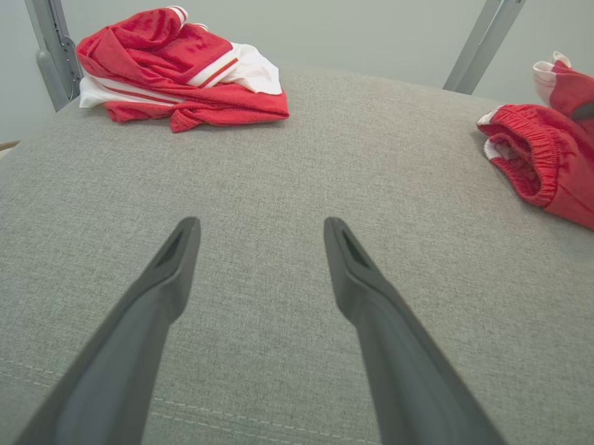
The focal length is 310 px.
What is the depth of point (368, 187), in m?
0.26
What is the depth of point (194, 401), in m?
0.17
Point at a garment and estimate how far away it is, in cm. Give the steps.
Pixel: (166, 70)
Opposite edges: (81, 79), (265, 58)
Size in pixels = sqrt((265 - 81)^2 + (79 - 58)^2) = 185 px
True size: about 19.4 cm
Distance = focal length * true size / size in pixels = 310 * 19.4 / 185 = 32.5 cm
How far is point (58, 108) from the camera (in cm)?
79.0
